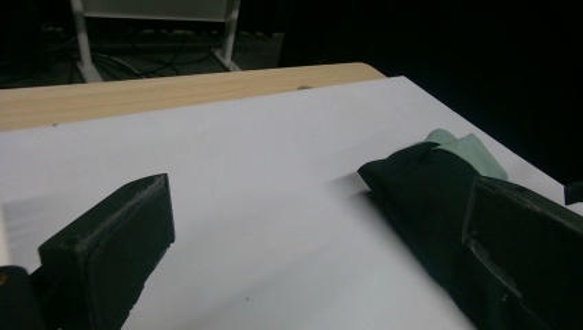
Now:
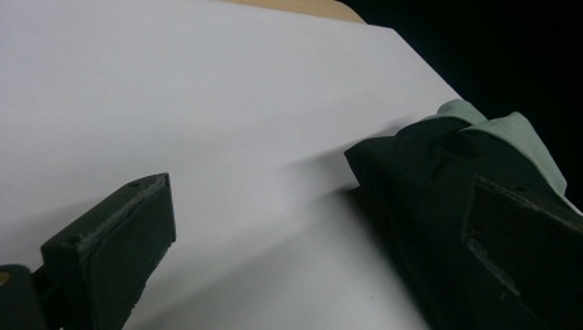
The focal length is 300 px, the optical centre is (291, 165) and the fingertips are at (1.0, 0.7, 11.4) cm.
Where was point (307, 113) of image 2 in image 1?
[336, 151]
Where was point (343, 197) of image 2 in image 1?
[361, 197]
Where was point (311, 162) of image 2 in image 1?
[339, 180]
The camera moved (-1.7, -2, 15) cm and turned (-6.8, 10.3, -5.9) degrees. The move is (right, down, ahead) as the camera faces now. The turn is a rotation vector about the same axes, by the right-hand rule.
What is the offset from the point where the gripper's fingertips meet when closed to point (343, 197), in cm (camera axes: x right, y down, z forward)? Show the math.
Same point in image 1: (361, 197)
Lens distortion: small
Corrected for the turn = (361, 197) rotated by (6.8, -10.3, 5.9) degrees = (304, 165)
Parallax in x = 304 - 343 = -39 px
Pixels from centre = 304 - 291 = 13 px
Depth = (focal length * move right - pixels from centre * move ahead) / parallax = (300 * (-1.7) - 13 * 15) / (-39) = (-510 - 195) / (-39) = -705 / (-39) = 18.1 cm
Right of the camera = (x - centre x) * depth / focal length = (343 - 291) * 18.1 / 300 = 3.1 cm
Down from the camera = (y - centre y) * depth / focal length = (197 - 165) * 18.1 / 300 = 1.9 cm
From the fingertips = (right, down, depth) - fingertips = (3.1, 1.9, 18.1) - (1.0, 0.7, 11.4) = (2.1, 1.2, 6.7) cm
Would closing now pinch that exact spot? no
